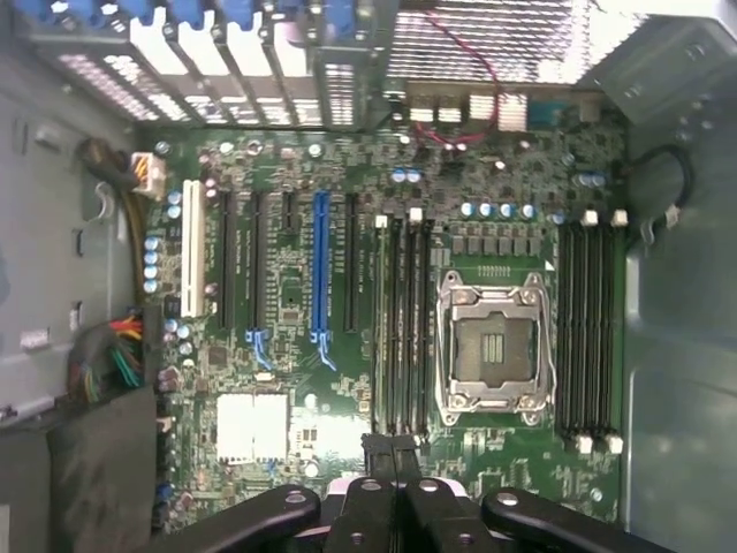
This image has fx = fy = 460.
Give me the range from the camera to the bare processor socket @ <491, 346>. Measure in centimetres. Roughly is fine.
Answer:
30 centimetres.
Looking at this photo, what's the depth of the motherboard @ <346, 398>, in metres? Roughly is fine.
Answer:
0.30 metres.
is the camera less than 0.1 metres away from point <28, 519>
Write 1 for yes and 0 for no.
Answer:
0
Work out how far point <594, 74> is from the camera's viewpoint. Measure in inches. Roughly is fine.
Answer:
10 inches.
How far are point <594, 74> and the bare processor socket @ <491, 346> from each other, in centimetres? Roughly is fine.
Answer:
17 centimetres.
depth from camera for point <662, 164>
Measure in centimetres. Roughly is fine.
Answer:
27 centimetres.
